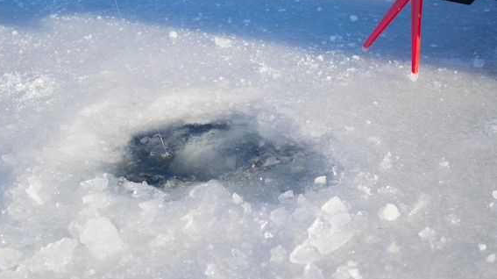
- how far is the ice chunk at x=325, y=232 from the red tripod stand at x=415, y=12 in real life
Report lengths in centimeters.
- They're about 21.1 cm apart.
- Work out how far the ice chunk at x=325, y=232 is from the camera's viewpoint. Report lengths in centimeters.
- Roughly 54.4 cm from the viewpoint.
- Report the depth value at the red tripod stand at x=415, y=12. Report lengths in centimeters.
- The red tripod stand at x=415, y=12 sits about 65.8 cm away.
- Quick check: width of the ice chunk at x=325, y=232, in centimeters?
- My estimate is 2.4 cm.
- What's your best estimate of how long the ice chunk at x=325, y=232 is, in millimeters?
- About 47 mm, I think.
